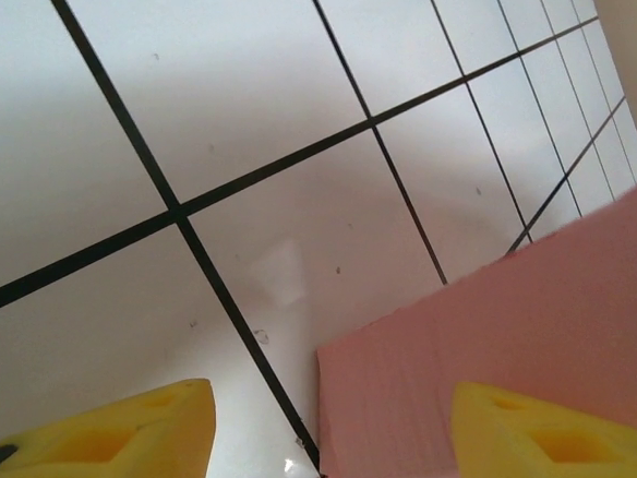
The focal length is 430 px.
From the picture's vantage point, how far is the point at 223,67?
14.3 cm

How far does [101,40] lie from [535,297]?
0.127 m

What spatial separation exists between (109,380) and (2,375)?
21 mm

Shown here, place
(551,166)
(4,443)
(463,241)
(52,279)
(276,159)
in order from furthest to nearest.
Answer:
(551,166), (463,241), (276,159), (52,279), (4,443)

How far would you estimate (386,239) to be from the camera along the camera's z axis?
0.179m

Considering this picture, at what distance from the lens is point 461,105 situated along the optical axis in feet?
0.798

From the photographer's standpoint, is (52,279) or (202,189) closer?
(52,279)

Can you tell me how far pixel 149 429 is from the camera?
69 mm

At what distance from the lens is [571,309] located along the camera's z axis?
0.082m

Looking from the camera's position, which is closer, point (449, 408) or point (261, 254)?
point (449, 408)

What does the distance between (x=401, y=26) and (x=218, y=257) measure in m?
0.161

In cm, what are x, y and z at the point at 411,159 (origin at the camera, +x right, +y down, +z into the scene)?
(4.4, -3.7, 20.1)

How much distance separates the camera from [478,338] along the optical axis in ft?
0.320

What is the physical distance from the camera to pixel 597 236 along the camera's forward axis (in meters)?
0.081

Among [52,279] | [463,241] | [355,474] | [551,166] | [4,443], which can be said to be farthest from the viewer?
[551,166]

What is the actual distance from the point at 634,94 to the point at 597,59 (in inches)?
4.95

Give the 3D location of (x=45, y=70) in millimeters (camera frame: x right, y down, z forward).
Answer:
(-68, -42, 108)

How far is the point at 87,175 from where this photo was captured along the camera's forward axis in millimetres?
109

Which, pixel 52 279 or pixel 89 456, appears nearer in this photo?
pixel 89 456

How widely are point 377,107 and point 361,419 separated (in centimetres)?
13.1

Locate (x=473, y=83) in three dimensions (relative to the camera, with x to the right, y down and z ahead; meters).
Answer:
(0.094, -0.094, 0.259)

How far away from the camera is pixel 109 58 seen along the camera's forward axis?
0.119m
